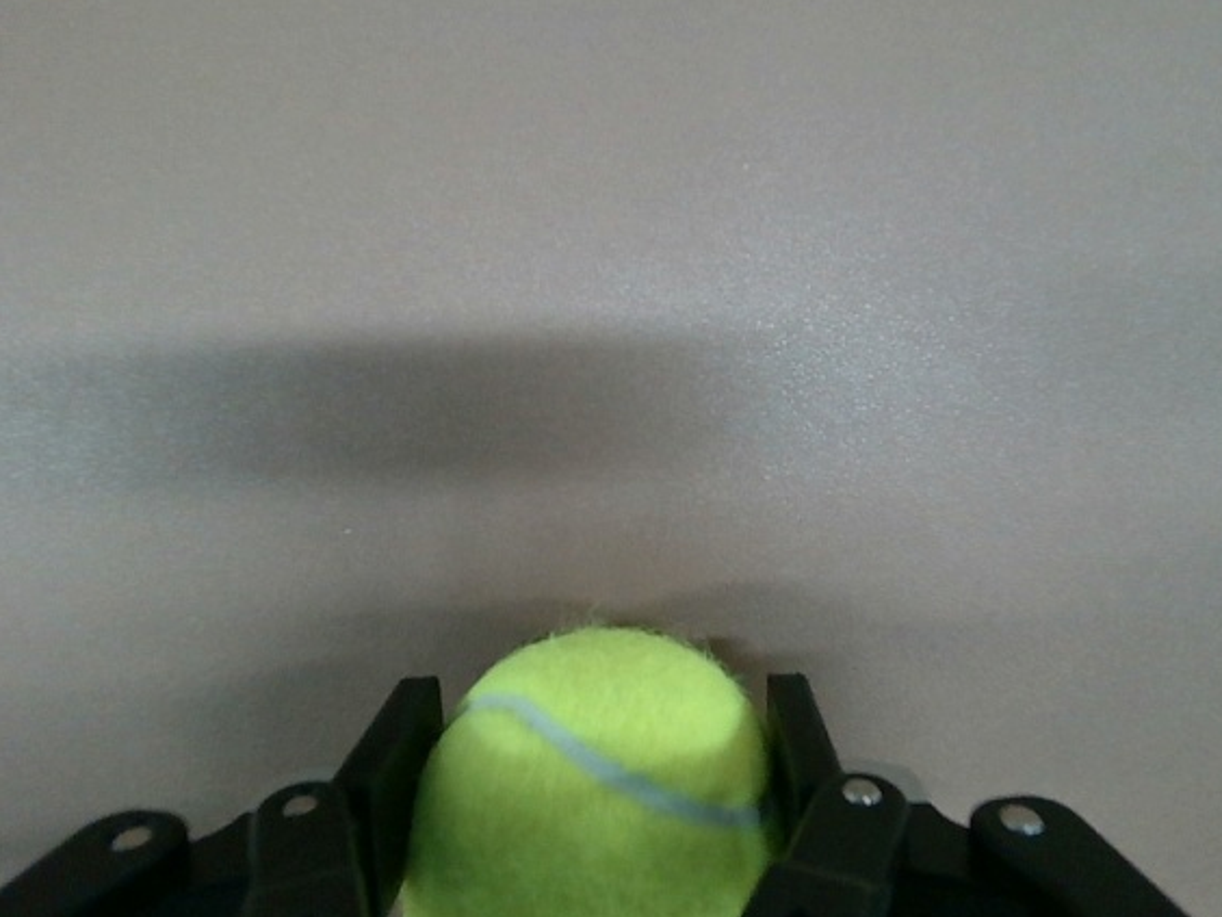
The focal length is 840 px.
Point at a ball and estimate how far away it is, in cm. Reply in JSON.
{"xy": [590, 822], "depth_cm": 11.5}
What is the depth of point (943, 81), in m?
0.171
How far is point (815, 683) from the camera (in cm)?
17.2
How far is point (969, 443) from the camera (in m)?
0.173
